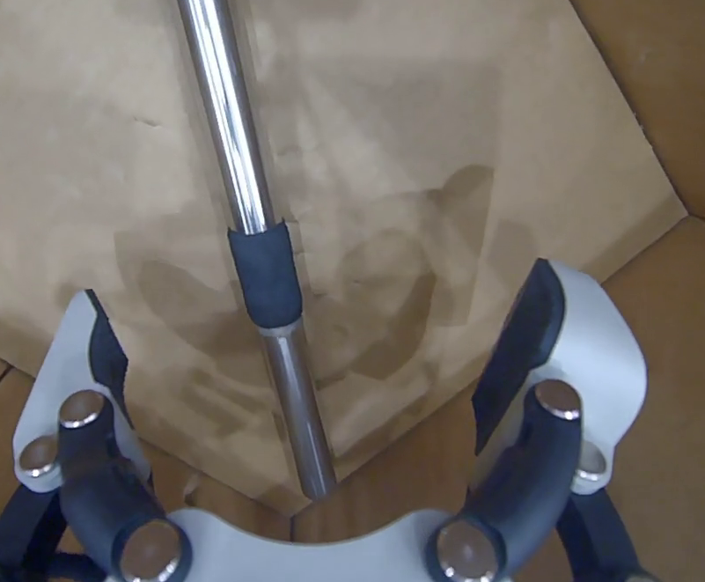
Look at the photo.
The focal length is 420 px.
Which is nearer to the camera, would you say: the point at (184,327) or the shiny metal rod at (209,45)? shiny metal rod at (209,45)
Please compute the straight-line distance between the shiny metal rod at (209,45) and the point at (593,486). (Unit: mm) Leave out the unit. 127
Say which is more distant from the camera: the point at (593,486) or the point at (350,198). point at (350,198)
